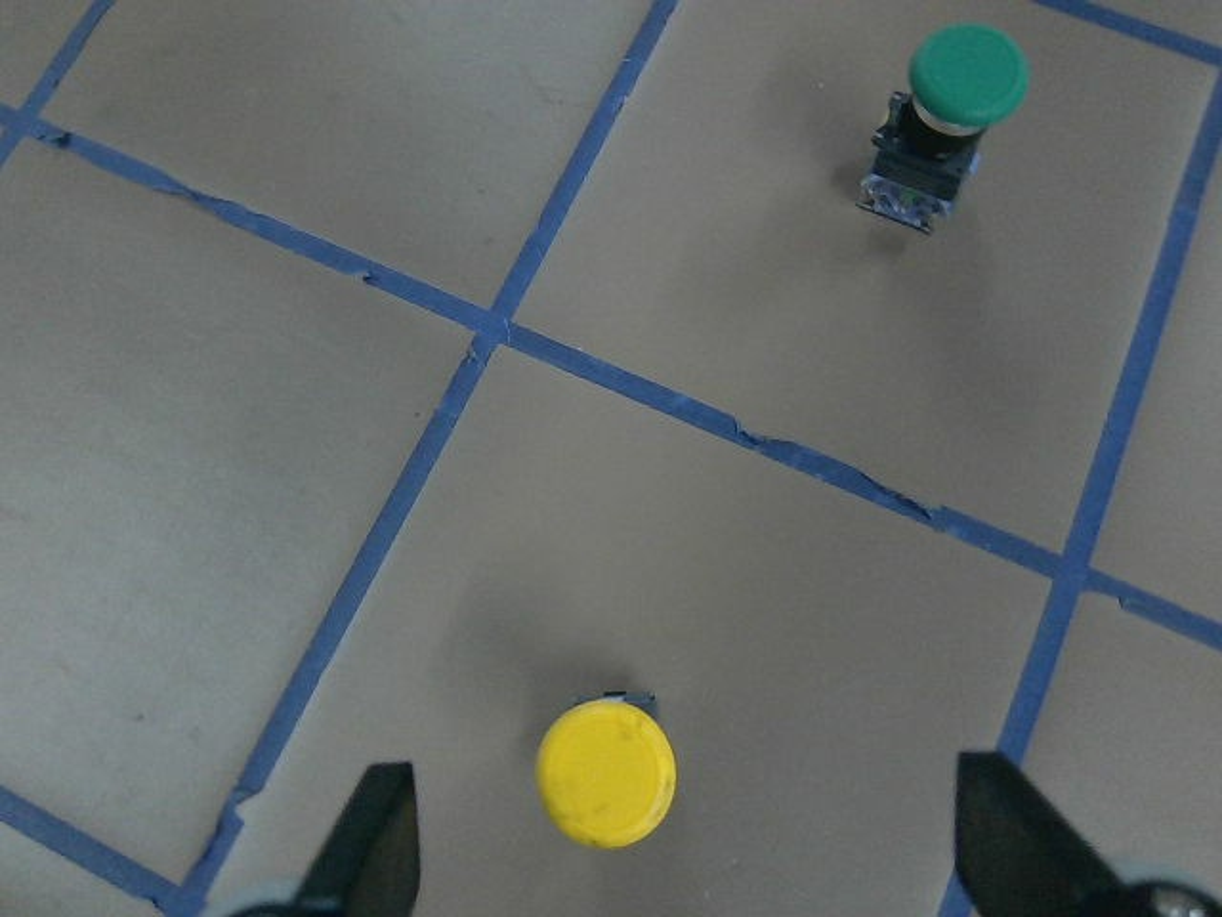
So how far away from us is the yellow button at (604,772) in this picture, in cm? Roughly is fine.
The depth is 24 cm.

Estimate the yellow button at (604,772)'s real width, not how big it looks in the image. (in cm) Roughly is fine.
4 cm, roughly.

